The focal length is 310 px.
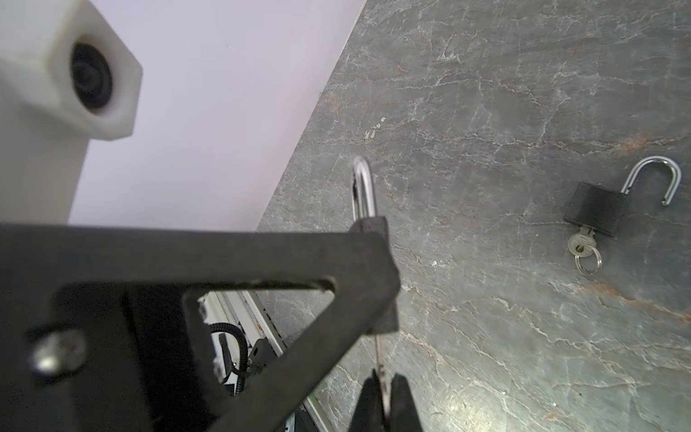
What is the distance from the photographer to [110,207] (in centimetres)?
48.1

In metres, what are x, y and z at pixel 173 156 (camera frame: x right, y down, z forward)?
(-0.250, -0.083, 0.493)

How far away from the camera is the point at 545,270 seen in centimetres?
21.7

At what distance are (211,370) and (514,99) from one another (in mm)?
299

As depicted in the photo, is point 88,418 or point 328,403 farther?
point 328,403

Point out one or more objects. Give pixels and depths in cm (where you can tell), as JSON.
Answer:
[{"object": "padlock", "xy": [374, 228], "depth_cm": 8.1}, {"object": "key", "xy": [379, 354]}]

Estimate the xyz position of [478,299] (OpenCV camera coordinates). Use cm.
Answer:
(11.4, 6.6, 24.7)

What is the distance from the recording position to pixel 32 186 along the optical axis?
104 mm

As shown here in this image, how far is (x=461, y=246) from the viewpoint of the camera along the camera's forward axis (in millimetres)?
270

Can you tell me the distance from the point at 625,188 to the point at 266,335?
1.409ft

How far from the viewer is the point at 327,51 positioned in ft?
1.774

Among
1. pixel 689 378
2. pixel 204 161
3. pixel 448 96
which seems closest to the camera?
pixel 689 378

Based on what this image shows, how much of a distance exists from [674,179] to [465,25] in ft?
0.828

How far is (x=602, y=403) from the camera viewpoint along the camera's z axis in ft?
0.575

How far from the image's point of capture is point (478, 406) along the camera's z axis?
0.228 meters

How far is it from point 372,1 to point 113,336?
535 millimetres

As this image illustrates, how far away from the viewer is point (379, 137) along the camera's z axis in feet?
1.264

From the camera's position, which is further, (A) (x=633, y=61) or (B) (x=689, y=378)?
(A) (x=633, y=61)
